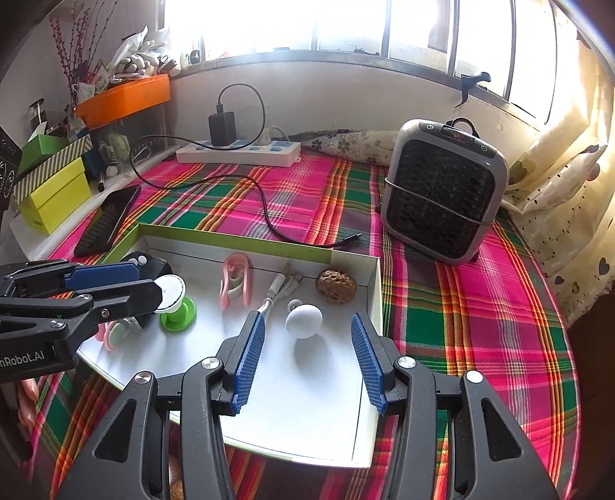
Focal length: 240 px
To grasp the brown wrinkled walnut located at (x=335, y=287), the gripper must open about 31 mm.
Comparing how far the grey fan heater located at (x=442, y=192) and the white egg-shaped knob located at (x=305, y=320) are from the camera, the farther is the grey fan heater.
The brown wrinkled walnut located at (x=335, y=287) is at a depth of 168 mm.
